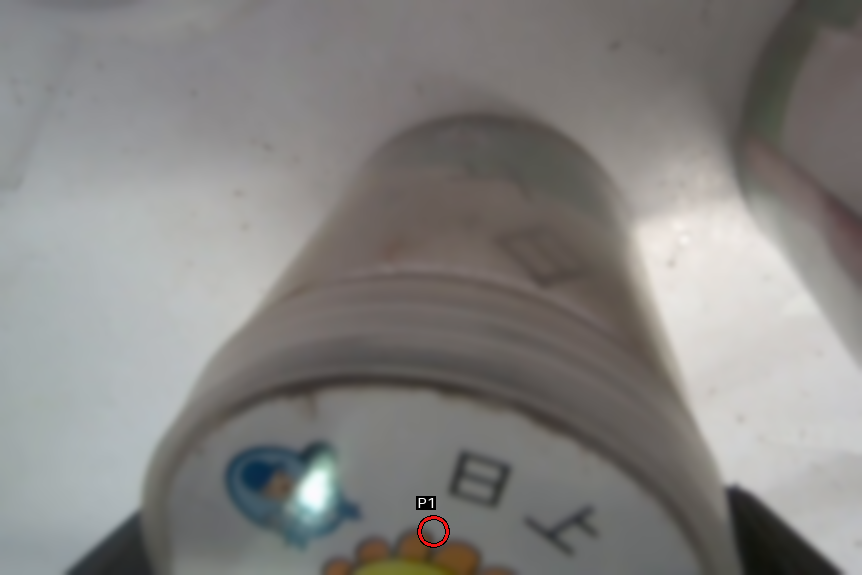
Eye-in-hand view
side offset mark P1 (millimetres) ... 3 to the left
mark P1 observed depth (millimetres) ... 68
